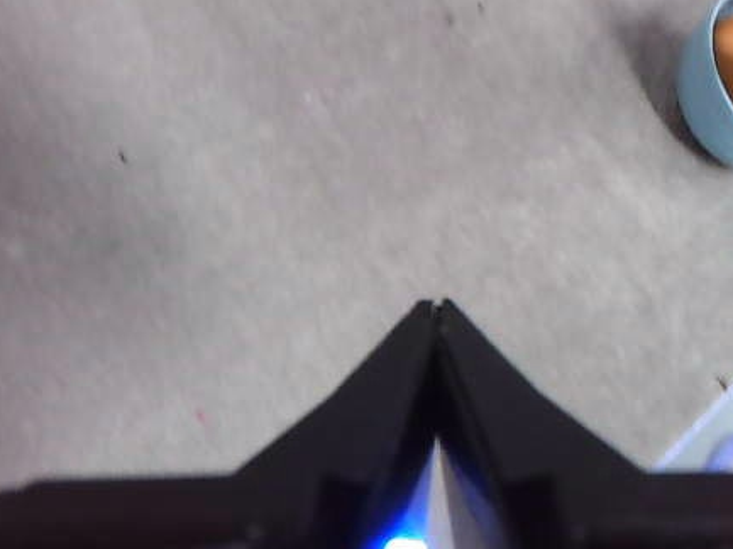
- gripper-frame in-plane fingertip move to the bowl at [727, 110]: 16.1 cm to the right, then 4.8 cm down.
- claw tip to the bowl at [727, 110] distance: 34.9 cm.
